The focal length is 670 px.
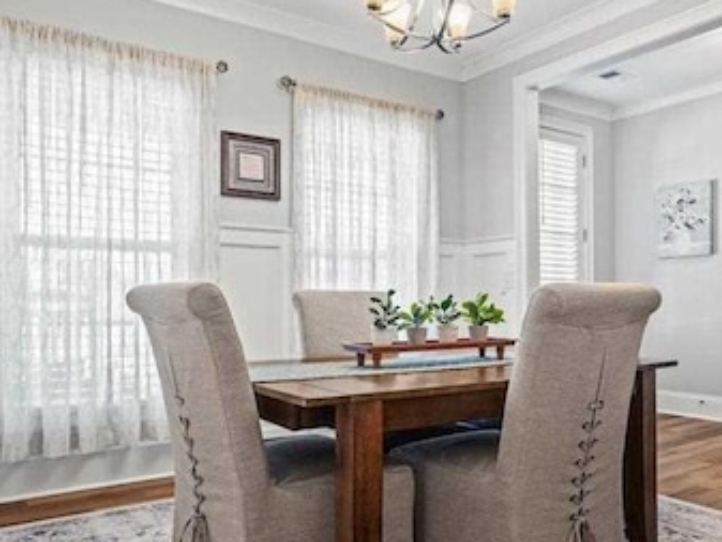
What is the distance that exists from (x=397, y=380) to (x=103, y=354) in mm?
1930

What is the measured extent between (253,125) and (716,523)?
3.03 m

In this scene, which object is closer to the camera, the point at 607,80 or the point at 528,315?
the point at 528,315

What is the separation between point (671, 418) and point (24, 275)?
452cm

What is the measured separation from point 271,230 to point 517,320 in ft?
5.58

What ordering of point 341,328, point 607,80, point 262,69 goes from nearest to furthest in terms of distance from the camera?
point 341,328
point 262,69
point 607,80

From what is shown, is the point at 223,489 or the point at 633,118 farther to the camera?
the point at 633,118

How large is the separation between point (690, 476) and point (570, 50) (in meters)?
2.50

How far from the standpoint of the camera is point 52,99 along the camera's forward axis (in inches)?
127

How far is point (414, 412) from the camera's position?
1771 mm

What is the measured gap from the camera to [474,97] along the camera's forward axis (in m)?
4.76

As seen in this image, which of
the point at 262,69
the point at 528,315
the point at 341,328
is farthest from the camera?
the point at 262,69

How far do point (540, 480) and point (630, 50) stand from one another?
283 cm

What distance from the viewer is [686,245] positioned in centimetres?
518

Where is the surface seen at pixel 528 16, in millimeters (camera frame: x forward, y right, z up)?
(3957, 992, 1508)

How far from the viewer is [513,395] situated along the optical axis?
1.68 meters

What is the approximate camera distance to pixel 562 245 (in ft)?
18.3

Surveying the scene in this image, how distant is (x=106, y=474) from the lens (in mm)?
3365

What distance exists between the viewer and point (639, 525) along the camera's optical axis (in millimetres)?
2287

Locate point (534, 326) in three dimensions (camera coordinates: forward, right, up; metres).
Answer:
(1.63, 0.43, -0.14)

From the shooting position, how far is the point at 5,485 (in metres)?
3.11

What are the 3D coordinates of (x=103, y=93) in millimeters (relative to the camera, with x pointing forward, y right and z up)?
(3348, -1271, 880)

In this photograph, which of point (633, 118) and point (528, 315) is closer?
point (528, 315)
